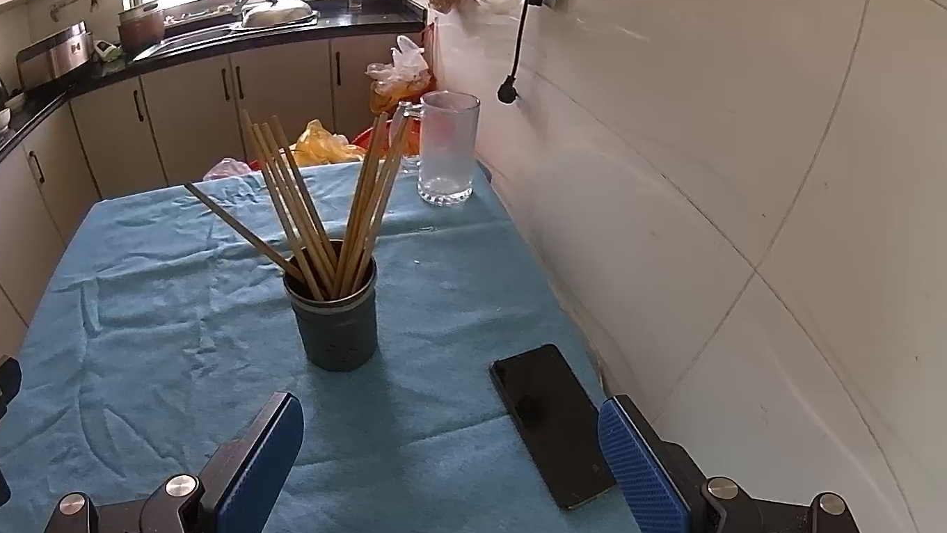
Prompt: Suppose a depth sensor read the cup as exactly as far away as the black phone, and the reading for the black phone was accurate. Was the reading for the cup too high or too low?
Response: too low

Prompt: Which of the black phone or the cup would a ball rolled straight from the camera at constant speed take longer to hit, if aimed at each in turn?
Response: the cup

